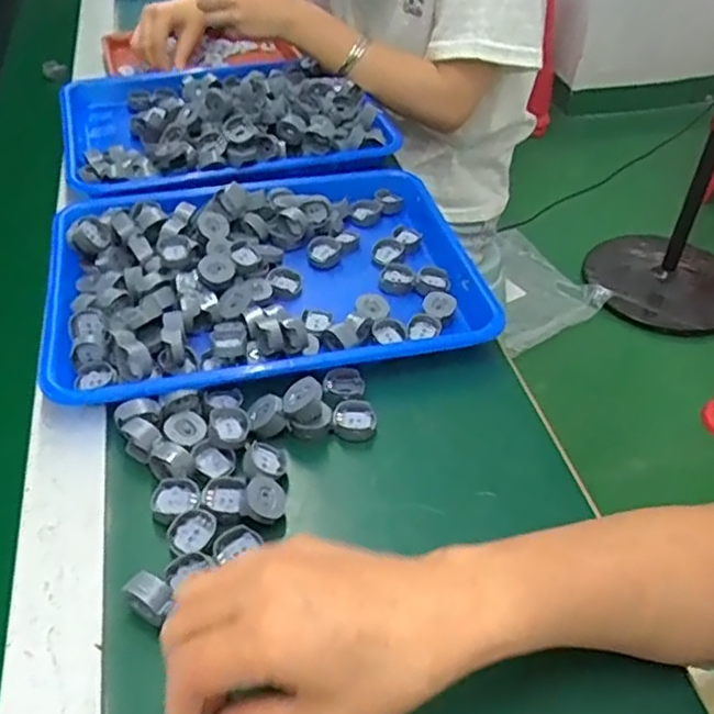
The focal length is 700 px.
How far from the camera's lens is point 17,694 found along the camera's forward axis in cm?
34.8

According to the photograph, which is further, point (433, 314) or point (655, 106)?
point (655, 106)

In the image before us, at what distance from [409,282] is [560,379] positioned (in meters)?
1.022

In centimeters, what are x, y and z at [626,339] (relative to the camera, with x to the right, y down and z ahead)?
(59.7, -3.8, 154.2)

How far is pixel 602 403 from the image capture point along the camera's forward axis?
4.834ft

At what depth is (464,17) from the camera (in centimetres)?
73.6

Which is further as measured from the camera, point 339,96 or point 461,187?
point 461,187

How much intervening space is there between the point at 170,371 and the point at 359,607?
265mm

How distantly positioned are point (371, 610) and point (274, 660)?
4.2 cm

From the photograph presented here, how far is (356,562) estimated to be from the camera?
0.306m

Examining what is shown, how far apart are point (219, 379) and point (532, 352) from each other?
1.162m

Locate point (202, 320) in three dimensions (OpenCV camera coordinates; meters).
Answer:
(-0.116, -0.028, 0.523)

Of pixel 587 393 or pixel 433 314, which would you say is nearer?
pixel 433 314

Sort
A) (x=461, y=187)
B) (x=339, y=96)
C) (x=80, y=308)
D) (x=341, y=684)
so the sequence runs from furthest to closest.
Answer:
(x=461, y=187), (x=339, y=96), (x=80, y=308), (x=341, y=684)

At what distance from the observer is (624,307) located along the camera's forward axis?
1633 millimetres

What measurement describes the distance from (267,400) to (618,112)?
85.26 inches

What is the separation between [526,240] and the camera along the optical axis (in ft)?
5.682

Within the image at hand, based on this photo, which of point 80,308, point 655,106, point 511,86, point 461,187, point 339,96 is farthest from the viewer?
point 655,106

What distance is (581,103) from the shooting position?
87.31 inches

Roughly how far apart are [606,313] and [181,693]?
4.938 feet

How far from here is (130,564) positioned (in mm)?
397

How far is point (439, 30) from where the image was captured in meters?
0.761

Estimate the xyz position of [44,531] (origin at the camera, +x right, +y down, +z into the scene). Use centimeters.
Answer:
(-18.5, 10.3, 41.3)
